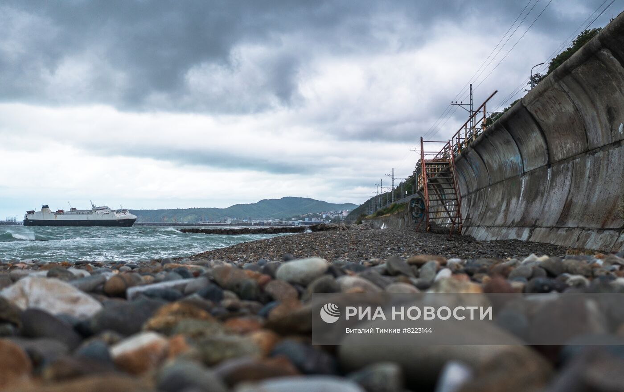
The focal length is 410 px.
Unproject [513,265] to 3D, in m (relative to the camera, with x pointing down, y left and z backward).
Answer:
(0.58, -1.67, -3.43)

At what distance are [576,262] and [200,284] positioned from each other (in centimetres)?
280

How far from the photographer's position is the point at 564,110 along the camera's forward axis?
7.64 m

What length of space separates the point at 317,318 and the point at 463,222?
14820 mm

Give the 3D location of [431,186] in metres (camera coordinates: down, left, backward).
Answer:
(-0.42, -5.39, -18.73)

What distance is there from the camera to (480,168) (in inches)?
540

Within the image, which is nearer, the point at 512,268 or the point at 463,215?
the point at 512,268

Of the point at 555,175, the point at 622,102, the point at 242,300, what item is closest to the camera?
the point at 242,300

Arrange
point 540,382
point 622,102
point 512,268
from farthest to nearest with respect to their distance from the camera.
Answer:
point 622,102
point 512,268
point 540,382

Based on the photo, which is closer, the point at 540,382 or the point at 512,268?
the point at 540,382

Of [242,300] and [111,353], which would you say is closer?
[111,353]

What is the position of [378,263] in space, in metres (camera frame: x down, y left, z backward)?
(0.69, -0.68, -4.27)

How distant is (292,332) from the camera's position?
6.07ft

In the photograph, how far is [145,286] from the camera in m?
2.75

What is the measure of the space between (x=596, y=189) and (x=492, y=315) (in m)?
6.00

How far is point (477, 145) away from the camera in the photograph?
13117mm

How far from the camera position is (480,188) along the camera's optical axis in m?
14.1

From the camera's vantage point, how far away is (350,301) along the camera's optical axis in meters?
2.09

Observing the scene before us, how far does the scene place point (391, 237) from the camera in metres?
13.7

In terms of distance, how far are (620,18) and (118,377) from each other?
6803mm

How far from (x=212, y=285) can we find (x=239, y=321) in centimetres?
79

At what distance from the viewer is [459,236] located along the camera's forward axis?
1316 centimetres

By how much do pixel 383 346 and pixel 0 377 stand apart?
1.23 metres
